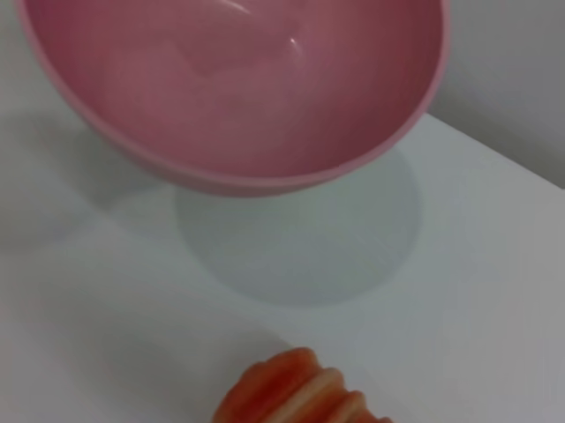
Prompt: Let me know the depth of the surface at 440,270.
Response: Roughly 31.1 centimetres from the viewpoint.

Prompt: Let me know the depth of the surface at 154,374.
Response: Roughly 24.5 centimetres from the viewpoint.

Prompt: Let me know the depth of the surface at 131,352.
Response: Roughly 24.9 centimetres from the viewpoint.

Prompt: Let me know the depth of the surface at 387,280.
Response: Roughly 30.0 centimetres from the viewpoint.

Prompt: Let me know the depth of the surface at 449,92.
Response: Roughly 40.7 centimetres from the viewpoint.

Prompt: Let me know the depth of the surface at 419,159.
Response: Roughly 36.6 centimetres from the viewpoint.

